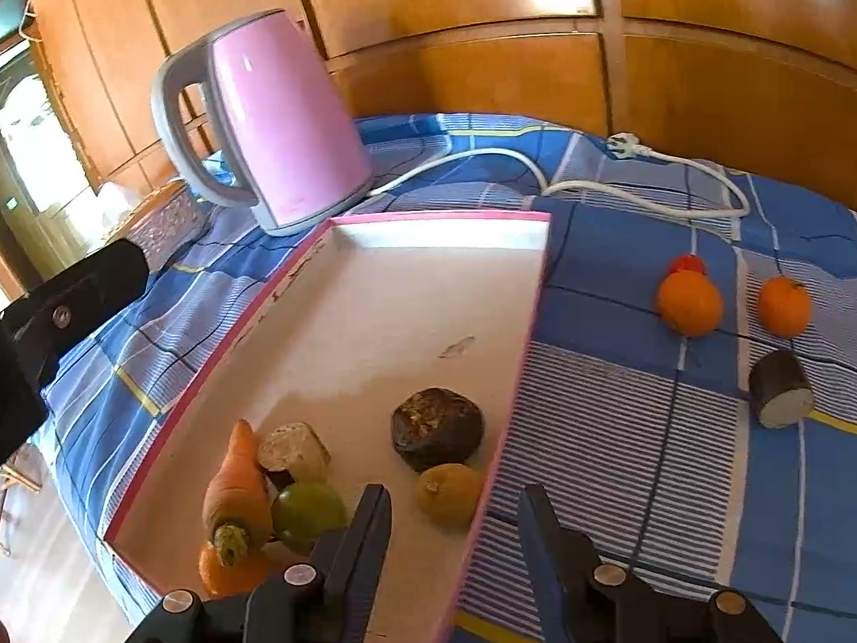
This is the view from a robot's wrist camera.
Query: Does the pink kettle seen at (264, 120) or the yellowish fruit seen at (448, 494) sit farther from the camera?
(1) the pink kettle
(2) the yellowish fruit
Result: (1) the pink kettle
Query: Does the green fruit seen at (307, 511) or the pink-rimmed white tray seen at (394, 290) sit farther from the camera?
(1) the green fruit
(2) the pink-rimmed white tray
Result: (2) the pink-rimmed white tray
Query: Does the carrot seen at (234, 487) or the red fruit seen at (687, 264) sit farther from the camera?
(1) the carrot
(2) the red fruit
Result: (2) the red fruit
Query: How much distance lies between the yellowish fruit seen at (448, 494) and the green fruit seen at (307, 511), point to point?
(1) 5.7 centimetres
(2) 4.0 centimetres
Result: (1) 5.7 centimetres
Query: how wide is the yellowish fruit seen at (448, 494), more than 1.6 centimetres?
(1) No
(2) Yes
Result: (2) Yes
